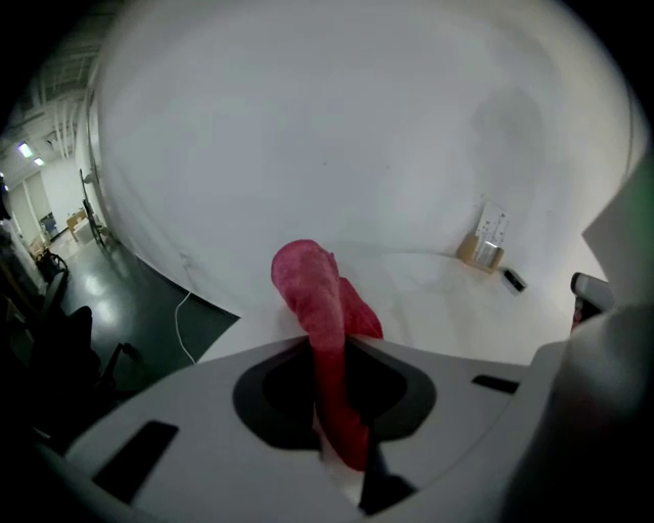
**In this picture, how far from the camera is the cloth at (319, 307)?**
8.9 cm

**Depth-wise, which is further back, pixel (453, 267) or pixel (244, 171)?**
pixel (244, 171)

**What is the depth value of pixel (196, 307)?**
80.4 cm

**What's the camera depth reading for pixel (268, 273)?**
46.7 cm

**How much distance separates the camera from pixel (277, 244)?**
39.5 cm

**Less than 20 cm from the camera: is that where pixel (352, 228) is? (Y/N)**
N

